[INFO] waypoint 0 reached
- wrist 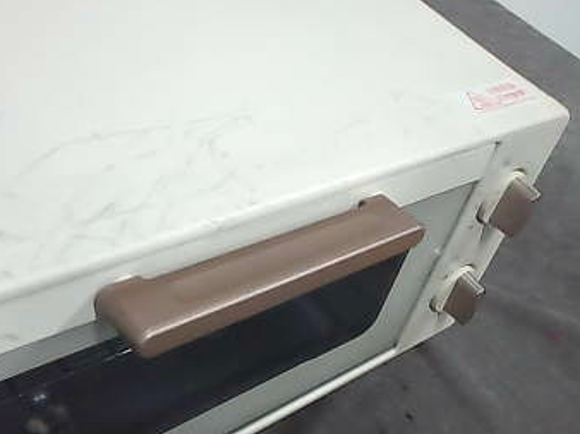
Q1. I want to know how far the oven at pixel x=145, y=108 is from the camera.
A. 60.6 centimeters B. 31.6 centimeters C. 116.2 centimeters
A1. B. 31.6 centimeters

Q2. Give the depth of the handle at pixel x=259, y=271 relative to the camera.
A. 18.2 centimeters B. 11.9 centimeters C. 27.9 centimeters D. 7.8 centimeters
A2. C. 27.9 centimeters

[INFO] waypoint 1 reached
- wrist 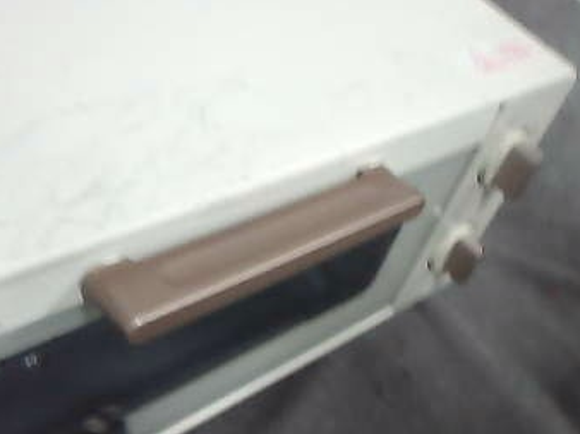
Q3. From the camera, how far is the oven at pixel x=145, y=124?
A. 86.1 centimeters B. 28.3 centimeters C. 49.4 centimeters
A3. B. 28.3 centimeters

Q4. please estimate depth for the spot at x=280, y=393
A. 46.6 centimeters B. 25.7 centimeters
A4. A. 46.6 centimeters

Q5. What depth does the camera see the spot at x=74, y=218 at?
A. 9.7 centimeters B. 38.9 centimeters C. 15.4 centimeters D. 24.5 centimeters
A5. D. 24.5 centimeters

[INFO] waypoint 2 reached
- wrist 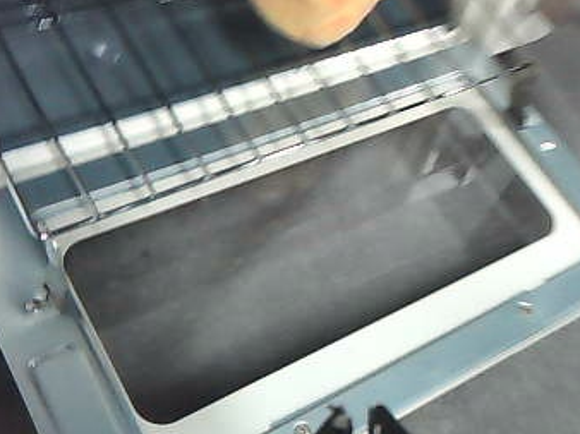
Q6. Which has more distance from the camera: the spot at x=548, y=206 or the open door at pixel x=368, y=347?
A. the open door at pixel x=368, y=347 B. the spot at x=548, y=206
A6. B. the spot at x=548, y=206

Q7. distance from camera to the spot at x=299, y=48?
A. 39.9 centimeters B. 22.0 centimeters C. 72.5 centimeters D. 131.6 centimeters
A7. A. 39.9 centimeters

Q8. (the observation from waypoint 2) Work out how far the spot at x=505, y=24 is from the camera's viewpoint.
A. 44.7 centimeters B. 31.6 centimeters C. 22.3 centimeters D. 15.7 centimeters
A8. A. 44.7 centimeters

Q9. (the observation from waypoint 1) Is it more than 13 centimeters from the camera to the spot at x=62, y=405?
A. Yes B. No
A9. A. Yes

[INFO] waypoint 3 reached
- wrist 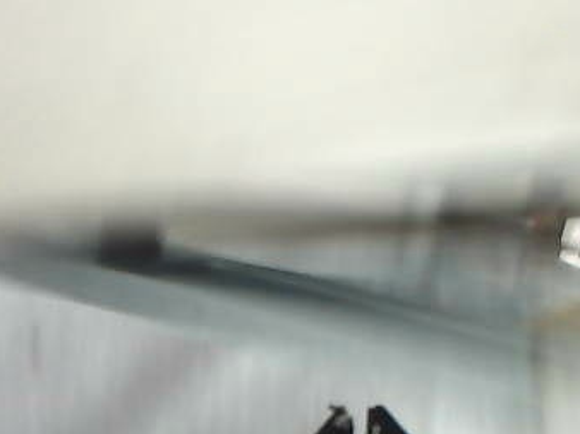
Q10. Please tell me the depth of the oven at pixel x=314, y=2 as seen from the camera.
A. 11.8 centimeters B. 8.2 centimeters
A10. A. 11.8 centimeters

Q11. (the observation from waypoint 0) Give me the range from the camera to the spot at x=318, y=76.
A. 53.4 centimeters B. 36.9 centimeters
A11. B. 36.9 centimeters

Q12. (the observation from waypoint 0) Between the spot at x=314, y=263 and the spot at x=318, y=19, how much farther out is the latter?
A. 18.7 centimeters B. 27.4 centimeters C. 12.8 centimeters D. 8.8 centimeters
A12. C. 12.8 centimeters

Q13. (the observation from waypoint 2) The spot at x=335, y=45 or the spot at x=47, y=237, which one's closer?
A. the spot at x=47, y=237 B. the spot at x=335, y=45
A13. A. the spot at x=47, y=237

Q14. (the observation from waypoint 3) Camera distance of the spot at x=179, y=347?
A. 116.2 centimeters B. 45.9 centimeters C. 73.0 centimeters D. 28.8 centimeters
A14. D. 28.8 centimeters

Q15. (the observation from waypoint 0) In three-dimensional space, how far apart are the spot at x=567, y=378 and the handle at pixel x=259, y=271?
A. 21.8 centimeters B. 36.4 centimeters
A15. B. 36.4 centimeters

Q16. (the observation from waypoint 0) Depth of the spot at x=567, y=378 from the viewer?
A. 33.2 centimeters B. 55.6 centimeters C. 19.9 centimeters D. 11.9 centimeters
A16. B. 55.6 centimeters

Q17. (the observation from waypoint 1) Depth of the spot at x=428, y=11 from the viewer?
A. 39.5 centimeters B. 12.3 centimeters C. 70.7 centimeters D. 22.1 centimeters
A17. A. 39.5 centimeters

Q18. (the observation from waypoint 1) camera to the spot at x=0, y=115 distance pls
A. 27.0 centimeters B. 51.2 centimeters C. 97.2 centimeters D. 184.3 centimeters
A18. A. 27.0 centimeters

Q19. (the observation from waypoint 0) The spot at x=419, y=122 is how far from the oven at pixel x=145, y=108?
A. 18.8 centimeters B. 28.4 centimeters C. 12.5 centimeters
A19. C. 12.5 centimeters

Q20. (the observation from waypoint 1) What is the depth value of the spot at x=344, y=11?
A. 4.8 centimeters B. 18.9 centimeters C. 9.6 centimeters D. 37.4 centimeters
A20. D. 37.4 centimeters

